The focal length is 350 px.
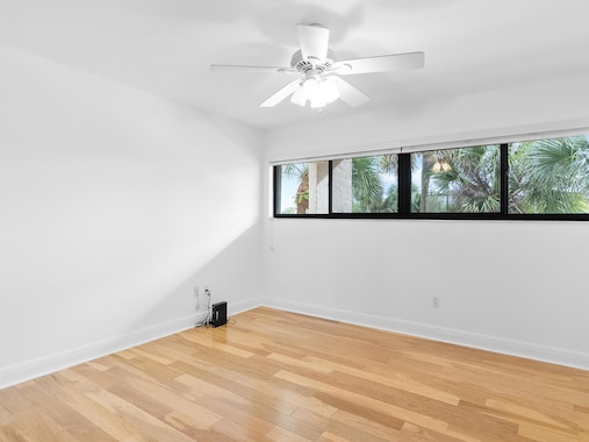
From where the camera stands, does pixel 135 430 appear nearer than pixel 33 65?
Yes

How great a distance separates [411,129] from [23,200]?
3269mm

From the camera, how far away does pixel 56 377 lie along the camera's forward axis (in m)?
2.36

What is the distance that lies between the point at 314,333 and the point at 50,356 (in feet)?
7.14

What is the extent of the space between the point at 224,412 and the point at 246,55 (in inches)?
89.3

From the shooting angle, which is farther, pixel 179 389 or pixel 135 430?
pixel 179 389

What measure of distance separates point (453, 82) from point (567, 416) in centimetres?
242

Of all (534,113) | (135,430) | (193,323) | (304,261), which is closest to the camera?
(135,430)

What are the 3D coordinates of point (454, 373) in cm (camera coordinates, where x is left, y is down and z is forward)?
(-115, 110, 258)

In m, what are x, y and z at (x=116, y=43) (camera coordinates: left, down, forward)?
(1.15, -1.14, 2.27)

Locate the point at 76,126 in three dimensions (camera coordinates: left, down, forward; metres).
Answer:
(1.66, -0.71, 2.62)

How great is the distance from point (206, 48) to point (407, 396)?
8.47 ft

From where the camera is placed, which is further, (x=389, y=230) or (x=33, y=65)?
(x=389, y=230)

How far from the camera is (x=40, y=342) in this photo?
2397 mm

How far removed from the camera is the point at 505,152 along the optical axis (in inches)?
123

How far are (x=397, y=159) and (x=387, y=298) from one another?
140cm

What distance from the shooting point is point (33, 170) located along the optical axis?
2386 millimetres

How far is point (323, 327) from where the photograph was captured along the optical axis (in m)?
3.60

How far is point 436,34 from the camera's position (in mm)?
2215

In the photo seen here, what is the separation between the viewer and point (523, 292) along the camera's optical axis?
2.98 meters

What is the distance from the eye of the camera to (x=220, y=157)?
3.86 metres

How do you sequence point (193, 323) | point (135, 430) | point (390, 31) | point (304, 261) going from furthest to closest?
1. point (304, 261)
2. point (193, 323)
3. point (390, 31)
4. point (135, 430)

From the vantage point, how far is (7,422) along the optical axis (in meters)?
1.84
